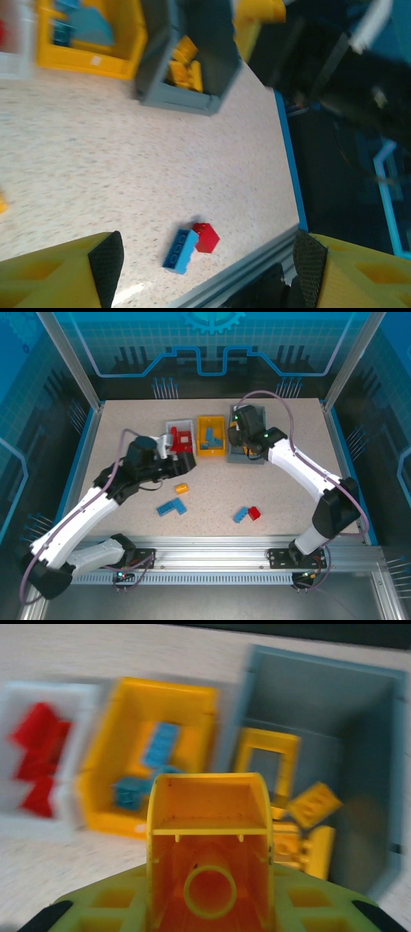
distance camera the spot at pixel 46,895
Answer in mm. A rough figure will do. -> 289
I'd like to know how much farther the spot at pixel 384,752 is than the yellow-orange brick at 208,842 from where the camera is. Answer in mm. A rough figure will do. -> 127
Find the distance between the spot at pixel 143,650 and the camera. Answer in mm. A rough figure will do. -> 415
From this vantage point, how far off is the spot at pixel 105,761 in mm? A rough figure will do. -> 281
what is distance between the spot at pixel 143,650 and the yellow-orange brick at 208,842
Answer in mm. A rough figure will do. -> 413
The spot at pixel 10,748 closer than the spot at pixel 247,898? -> No
